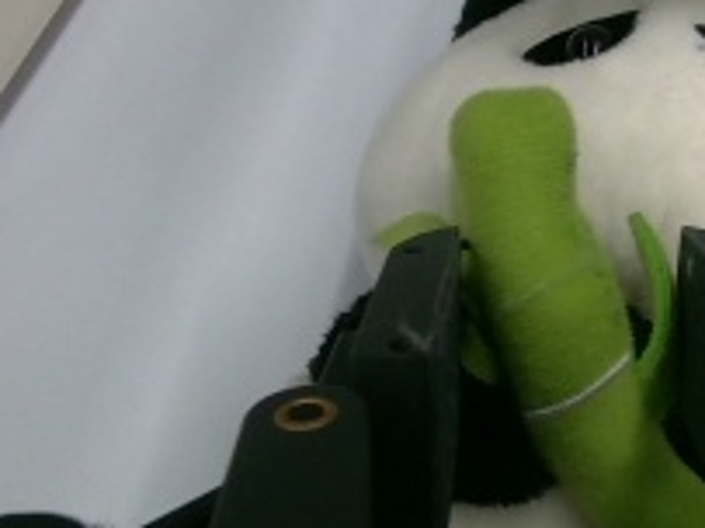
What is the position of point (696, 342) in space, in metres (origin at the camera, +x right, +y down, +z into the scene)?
(0.043, 0.010, 0.089)

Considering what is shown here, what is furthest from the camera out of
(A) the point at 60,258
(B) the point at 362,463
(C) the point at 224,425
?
(A) the point at 60,258

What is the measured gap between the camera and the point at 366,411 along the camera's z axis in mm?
71

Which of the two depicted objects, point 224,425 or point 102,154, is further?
point 102,154

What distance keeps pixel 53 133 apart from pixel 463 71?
0.185 meters

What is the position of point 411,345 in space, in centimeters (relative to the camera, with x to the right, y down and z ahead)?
(0.6, 0.8, 7.7)

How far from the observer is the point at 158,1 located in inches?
11.86

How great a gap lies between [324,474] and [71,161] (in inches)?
9.75

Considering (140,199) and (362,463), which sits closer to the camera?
(362,463)

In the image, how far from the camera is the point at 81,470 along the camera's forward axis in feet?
0.810

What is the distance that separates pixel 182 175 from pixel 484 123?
17.6 cm

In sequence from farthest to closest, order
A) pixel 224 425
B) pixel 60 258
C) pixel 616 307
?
pixel 60 258
pixel 224 425
pixel 616 307

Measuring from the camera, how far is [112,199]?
0.277 m

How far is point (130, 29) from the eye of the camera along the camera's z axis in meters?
0.300

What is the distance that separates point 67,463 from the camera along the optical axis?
9.80 inches

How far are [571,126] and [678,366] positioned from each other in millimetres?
43

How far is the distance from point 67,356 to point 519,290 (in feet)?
0.651

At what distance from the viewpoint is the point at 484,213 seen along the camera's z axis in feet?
0.354

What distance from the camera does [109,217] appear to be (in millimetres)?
274

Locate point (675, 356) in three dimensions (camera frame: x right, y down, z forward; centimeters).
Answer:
(4.3, 1.2, 9.5)

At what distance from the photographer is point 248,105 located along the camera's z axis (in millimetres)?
276

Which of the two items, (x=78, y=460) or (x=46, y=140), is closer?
(x=78, y=460)

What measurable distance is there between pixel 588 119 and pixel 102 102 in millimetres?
214
